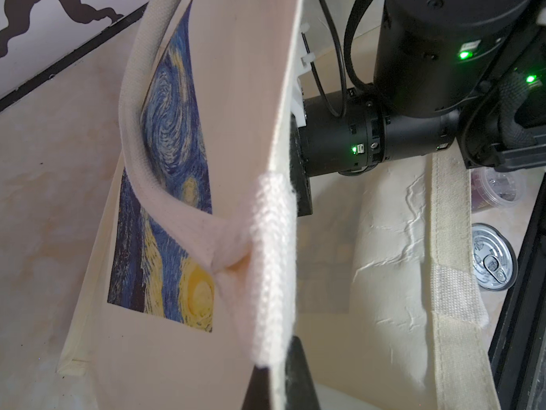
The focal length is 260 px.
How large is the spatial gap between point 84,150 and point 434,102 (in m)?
0.404

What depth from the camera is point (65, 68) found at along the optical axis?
39.6cm

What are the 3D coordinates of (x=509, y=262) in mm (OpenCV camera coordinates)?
(280, 64, 310)

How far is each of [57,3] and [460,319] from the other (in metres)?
0.593

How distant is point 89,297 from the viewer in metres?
0.292

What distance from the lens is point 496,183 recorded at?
1.249 feet

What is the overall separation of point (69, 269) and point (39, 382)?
107 millimetres

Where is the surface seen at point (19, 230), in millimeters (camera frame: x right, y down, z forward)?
(-300, 28, 314)

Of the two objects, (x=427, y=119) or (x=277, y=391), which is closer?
(x=277, y=391)

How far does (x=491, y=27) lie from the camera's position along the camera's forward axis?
0.107 meters

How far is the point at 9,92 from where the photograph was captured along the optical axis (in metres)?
0.385

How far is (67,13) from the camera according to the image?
1.308ft

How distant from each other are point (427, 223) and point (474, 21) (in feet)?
0.474

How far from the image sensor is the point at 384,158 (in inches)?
7.39

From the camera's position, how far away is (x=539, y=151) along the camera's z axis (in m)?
0.161

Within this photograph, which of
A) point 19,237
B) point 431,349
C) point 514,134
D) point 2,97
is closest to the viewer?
point 514,134

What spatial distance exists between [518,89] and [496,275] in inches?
9.35

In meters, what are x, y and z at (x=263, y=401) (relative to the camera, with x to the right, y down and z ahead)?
(-0.002, 0.046, 0.065)

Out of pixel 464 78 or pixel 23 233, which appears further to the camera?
pixel 23 233

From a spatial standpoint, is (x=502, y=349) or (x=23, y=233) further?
(x=502, y=349)

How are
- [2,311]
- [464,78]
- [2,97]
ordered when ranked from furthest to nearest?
[2,97], [2,311], [464,78]

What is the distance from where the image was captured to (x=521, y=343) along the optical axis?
355 millimetres

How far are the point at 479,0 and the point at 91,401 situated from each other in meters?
0.416
